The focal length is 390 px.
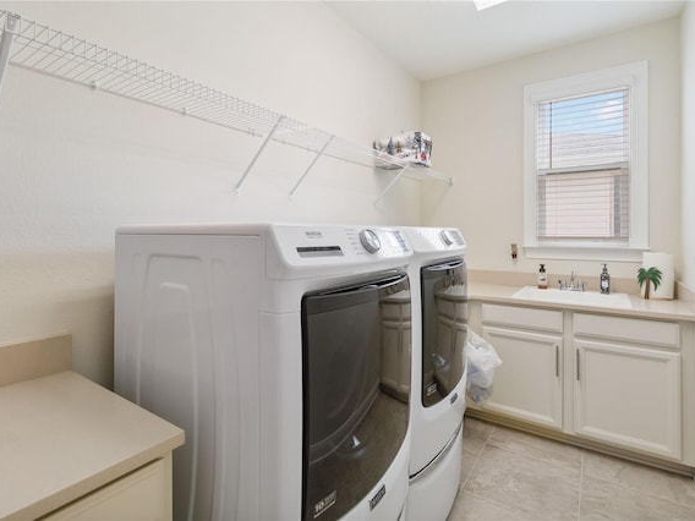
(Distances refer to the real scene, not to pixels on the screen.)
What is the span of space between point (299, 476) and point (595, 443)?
7.13ft

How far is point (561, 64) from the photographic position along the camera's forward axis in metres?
2.82

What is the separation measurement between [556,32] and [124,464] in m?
3.24

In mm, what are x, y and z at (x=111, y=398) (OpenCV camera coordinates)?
(-601, 351, 989)

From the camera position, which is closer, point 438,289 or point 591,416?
point 438,289

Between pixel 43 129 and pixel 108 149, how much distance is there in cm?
18

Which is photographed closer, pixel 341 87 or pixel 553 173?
pixel 341 87

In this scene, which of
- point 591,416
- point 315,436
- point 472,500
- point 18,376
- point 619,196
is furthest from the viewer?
point 619,196

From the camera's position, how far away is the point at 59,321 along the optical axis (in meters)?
1.18

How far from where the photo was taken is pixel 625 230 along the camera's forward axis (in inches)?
105

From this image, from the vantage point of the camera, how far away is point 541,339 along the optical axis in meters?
2.36

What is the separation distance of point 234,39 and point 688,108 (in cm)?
249

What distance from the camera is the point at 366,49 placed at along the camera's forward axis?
105 inches

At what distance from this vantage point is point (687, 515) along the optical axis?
174 cm

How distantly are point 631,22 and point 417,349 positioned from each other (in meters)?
2.68

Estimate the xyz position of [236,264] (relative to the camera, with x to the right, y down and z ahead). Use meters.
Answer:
(-0.24, 0.01, 0.84)

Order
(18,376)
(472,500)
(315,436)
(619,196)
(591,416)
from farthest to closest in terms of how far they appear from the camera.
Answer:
1. (619,196)
2. (591,416)
3. (472,500)
4. (18,376)
5. (315,436)

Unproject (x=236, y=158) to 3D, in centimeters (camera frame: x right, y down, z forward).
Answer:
(-50, -46, 174)

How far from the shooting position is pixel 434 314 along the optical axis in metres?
1.48

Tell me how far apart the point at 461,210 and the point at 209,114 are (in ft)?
7.43

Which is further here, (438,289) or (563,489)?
(563,489)

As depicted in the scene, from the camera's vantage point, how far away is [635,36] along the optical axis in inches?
101

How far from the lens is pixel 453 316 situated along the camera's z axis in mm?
1646
